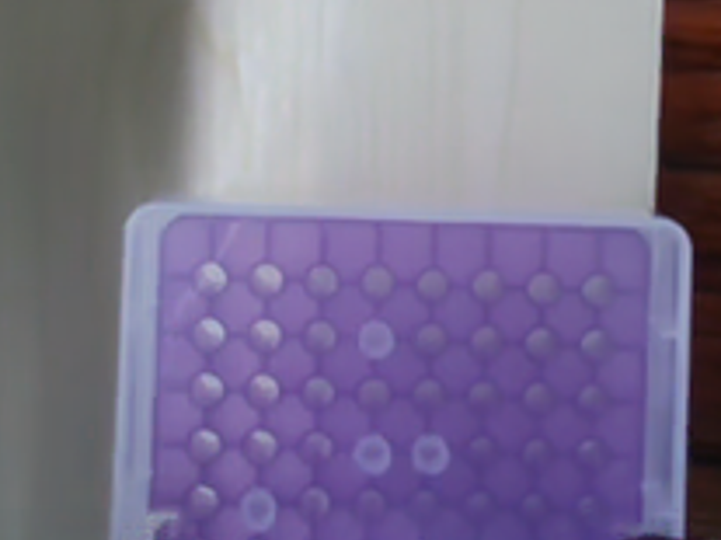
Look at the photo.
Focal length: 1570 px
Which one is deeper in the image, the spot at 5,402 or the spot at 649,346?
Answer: spot at 5,402
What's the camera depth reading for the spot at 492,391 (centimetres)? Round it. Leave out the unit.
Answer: 25
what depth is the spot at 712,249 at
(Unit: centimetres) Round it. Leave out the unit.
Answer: 56
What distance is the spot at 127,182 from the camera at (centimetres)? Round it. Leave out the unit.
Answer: 30
